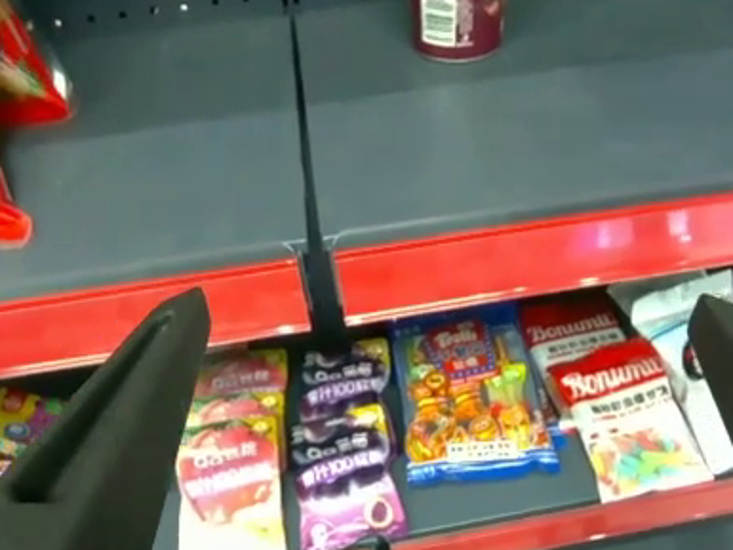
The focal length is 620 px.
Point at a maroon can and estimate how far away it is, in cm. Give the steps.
Location: (455, 25)
Edges: (414, 25), (501, 25)
Size in the image = 501 - 414 = 87 px
Real size ~ 6.0 cm
Depth = focal length * real size / size in the image = 620 * 6.0 / 87 = 42.8 cm
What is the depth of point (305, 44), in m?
0.46
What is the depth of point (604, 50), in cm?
42.8
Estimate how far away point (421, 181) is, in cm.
34.5
